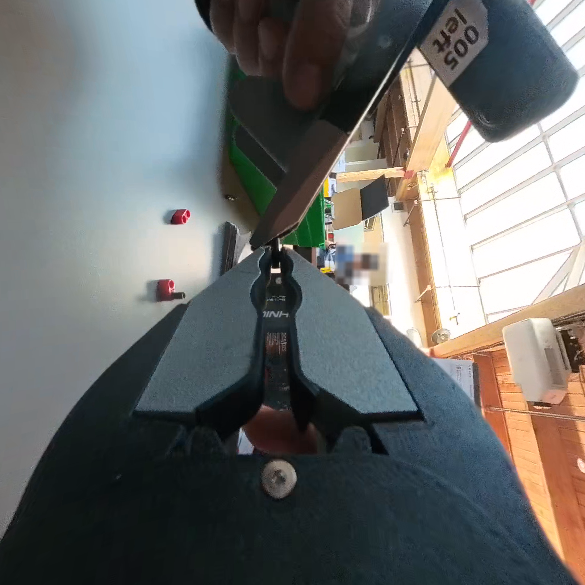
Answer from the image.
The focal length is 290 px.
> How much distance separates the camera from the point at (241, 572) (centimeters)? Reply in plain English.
In camera coordinates, the point at (241, 572) has a depth of 4.2 centimeters.
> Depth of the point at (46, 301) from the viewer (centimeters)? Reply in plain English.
In camera coordinates, the point at (46, 301) has a depth of 11.3 centimeters.
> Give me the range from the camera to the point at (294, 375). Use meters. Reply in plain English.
Along the camera's viewing axis, the point at (294, 375) is 0.076 meters out.
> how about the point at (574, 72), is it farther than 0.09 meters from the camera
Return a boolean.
True
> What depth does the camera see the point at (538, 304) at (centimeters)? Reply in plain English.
Looking through the camera, the point at (538, 304) is about 317.0 centimeters away.
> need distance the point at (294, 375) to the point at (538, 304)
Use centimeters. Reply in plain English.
distance from the point at (294, 375) to the point at (538, 304) is roughly 397.9 centimeters
